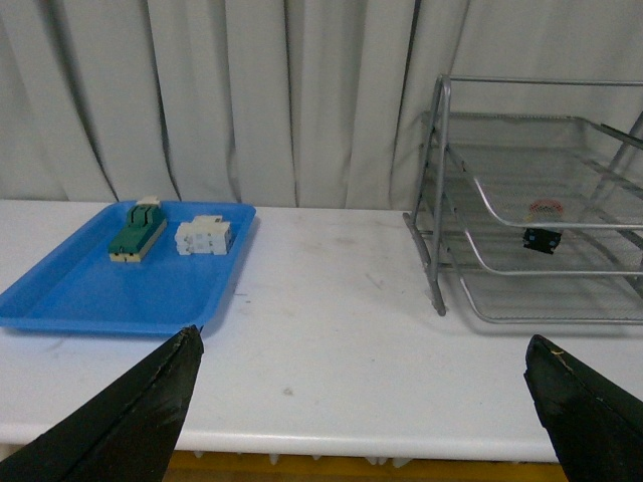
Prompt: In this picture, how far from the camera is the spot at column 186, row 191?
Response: Maybe 72.9 centimeters.

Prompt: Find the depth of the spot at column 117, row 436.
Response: Estimated at 6.7 centimeters.

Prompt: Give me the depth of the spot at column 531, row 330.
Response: It's roughly 47.9 centimeters from the lens.

